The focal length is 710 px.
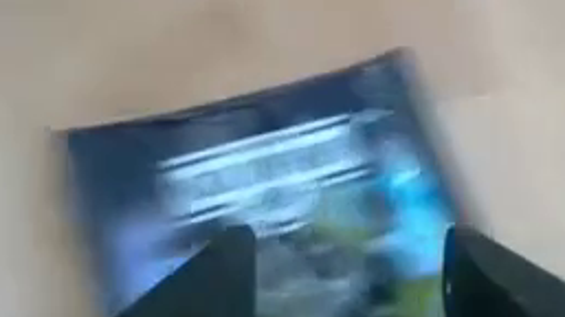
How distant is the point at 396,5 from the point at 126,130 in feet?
0.202

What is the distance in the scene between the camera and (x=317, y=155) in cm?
12.8

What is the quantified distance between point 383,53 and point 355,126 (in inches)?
0.77

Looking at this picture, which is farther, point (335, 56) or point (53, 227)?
point (335, 56)

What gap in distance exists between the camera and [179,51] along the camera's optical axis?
13.5 centimetres

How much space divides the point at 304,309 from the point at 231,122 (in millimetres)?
35

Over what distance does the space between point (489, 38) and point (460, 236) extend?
0.193 ft

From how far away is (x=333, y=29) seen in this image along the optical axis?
0.143 meters

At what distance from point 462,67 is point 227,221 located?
5.9 cm

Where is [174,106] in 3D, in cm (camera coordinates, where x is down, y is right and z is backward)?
(-0.9, -2.0, -13.1)

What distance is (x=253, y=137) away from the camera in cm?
12.8

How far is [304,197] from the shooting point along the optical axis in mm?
124

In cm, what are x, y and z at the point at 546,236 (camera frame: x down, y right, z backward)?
(1.5, 4.9, -13.4)

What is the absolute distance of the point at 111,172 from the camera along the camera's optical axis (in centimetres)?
12.2

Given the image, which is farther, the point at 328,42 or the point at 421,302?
the point at 328,42

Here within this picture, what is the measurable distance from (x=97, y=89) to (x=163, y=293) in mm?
58

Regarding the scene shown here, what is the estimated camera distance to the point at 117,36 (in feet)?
0.439

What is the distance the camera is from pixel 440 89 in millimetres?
142

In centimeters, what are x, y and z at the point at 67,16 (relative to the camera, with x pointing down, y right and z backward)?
(-2.6, -4.0, -13.4)

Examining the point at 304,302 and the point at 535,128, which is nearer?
the point at 304,302

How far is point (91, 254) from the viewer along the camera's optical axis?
11.7 cm
